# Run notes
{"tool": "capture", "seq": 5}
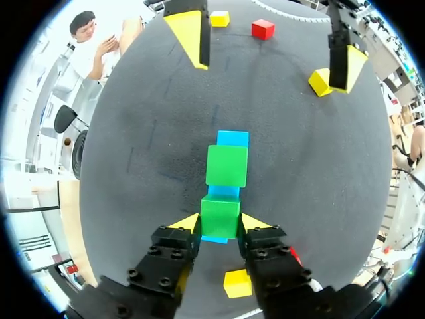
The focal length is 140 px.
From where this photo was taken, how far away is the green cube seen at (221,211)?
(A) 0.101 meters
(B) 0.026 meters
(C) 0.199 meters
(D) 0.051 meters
A
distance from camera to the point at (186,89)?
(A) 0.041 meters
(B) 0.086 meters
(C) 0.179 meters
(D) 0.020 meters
C
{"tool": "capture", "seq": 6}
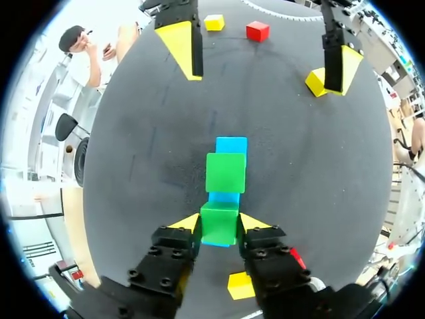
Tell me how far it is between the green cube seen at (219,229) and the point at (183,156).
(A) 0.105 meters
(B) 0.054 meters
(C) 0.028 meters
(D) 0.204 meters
A
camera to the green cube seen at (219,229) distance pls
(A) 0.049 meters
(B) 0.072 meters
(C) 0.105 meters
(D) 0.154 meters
C
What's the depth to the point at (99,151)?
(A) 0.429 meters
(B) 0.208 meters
B
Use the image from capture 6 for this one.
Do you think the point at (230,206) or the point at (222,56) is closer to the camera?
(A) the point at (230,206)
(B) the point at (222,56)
A
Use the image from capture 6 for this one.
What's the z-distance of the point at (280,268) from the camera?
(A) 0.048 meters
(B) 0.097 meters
A
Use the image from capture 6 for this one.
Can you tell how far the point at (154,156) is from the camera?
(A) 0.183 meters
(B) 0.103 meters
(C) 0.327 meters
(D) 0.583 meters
A
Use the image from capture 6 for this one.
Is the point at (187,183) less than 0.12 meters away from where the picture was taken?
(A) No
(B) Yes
A
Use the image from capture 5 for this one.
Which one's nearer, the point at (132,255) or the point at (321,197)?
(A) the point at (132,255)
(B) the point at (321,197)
B
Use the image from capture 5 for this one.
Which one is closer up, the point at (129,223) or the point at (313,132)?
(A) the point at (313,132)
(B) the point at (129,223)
A
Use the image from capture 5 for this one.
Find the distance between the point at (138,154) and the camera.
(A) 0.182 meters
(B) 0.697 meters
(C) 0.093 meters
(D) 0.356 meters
A
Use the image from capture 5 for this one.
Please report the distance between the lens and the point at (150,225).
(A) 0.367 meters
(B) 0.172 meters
B
